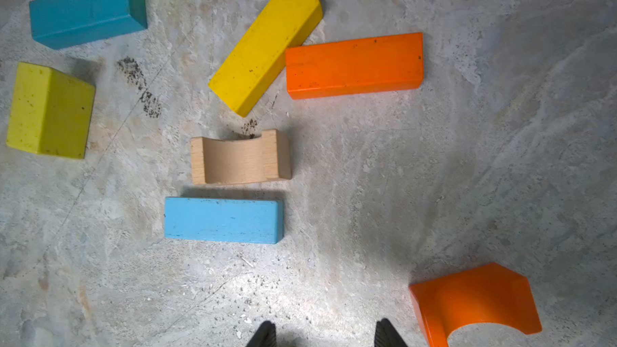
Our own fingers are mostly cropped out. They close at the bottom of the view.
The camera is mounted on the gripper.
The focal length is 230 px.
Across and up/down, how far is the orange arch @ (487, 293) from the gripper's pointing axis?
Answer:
Right: 10.4 cm / down: 2.2 cm.
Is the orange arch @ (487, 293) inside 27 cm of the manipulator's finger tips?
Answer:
Yes.
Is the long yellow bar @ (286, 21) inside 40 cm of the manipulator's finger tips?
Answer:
Yes.
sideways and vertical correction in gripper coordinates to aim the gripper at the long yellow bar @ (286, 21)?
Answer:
Left: 2.3 cm / up: 12.1 cm.
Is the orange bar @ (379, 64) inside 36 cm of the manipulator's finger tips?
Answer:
Yes.
